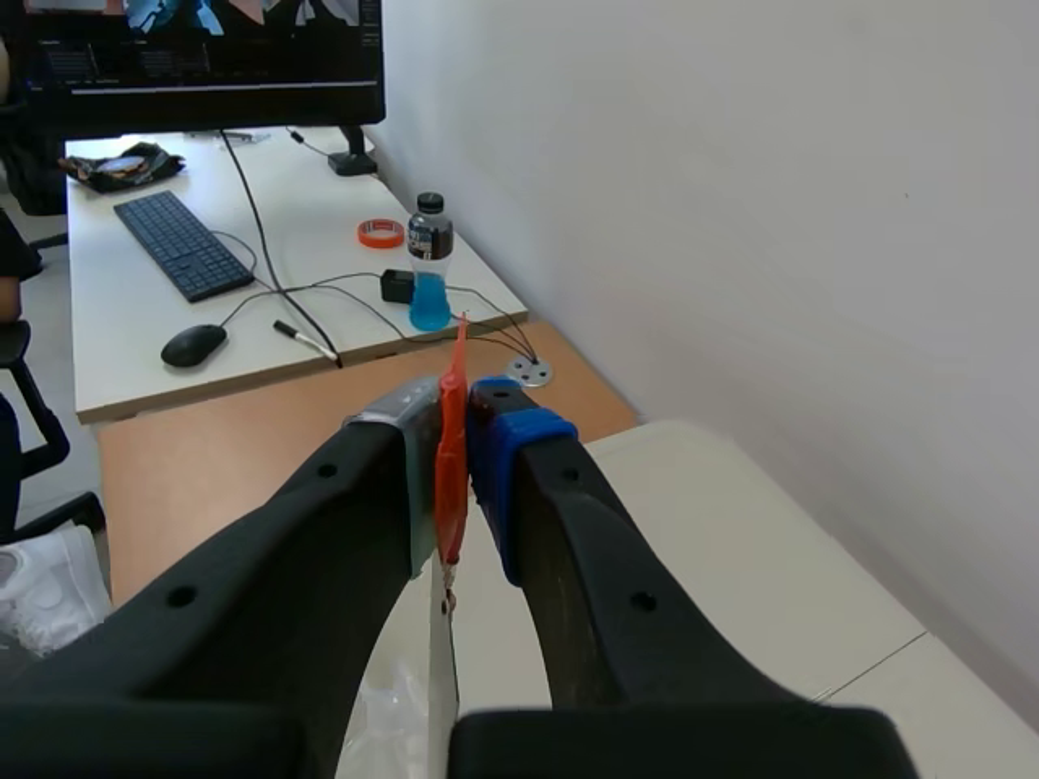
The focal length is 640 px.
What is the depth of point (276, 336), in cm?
100.3
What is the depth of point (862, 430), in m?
0.630
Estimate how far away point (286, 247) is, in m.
1.214
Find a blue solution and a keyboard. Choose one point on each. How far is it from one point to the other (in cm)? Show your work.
Blue solution: pixel (431, 312), depth ≈ 106.1 cm
Keyboard: pixel (200, 266), depth ≈ 111.2 cm
Gap across the image ≈ 42.6 cm
Depth gap = 111.2 - 106.1 = 5.1 cm
Straight-line distance = √(gap across the image² + depth gap²) = √(42.6² + 5.1²) = 42.9 cm
